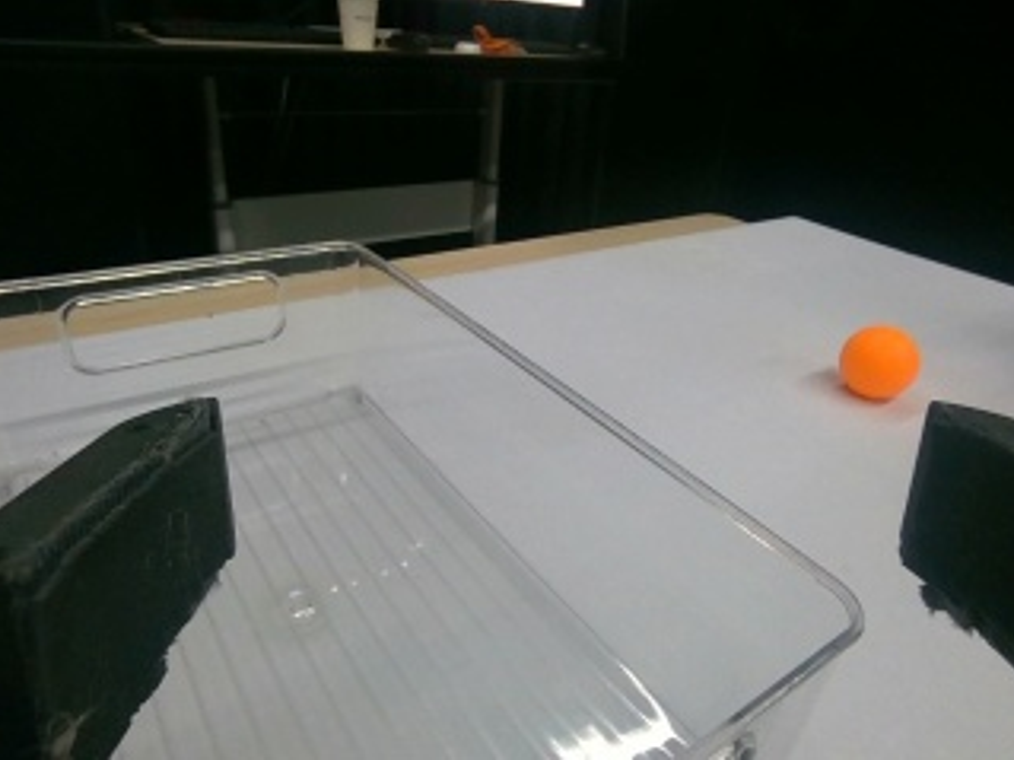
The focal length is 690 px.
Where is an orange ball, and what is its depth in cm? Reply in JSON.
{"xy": [882, 354], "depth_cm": 37.0}
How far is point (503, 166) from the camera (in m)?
2.376
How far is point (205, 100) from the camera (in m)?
1.472
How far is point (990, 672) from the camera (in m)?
0.230
